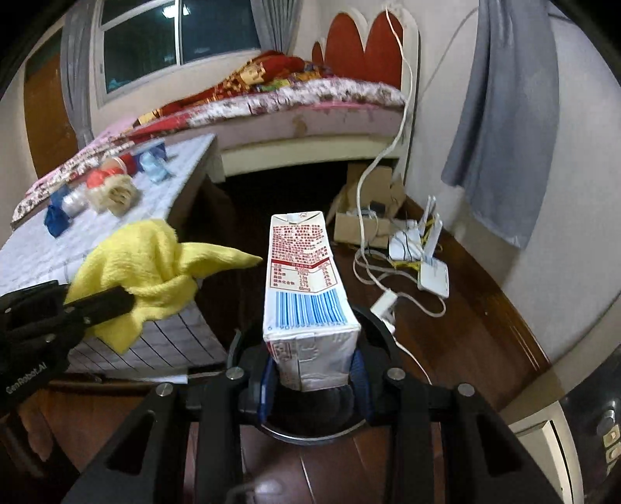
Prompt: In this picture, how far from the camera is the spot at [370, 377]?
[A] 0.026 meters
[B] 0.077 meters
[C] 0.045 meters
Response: [B] 0.077 meters

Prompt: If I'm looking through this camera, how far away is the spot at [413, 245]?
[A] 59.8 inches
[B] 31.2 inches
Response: [B] 31.2 inches

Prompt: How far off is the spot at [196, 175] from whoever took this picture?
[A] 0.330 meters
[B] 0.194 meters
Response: [A] 0.330 meters

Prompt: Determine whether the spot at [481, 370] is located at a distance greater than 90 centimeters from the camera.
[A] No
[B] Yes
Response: [A] No

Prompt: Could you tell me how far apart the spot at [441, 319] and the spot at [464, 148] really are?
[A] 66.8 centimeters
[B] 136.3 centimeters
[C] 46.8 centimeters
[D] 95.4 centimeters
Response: [C] 46.8 centimeters

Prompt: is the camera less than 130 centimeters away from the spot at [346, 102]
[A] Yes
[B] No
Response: [A] Yes

